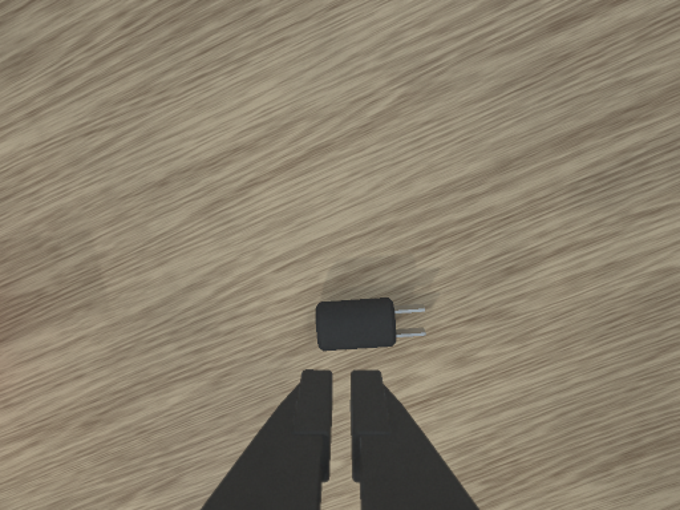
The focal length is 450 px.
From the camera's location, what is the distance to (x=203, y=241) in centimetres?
22.6

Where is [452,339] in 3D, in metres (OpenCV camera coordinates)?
(0.059, 0.044, 0.238)

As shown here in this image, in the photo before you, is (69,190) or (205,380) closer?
(69,190)

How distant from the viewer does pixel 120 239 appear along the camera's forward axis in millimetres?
226

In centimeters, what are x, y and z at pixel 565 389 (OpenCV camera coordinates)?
(12.2, 7.3, 24.6)

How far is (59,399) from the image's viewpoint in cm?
25.0

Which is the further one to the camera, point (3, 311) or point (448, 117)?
point (3, 311)

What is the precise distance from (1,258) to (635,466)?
14.19 inches

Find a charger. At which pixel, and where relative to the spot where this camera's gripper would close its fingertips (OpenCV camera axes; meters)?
(361,323), offset (0.010, -0.006, 0.086)

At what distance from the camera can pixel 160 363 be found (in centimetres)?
24.4

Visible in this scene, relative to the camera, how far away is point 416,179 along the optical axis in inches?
8.53

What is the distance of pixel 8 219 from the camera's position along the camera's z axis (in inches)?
8.80

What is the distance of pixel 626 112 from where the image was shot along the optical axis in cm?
20.8

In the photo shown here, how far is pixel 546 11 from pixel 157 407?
275 millimetres

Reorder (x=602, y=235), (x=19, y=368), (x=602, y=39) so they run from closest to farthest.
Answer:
(x=602, y=39) < (x=602, y=235) < (x=19, y=368)

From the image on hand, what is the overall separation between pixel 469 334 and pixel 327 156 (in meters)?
0.12

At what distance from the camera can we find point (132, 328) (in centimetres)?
23.8

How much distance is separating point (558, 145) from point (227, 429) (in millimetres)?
226
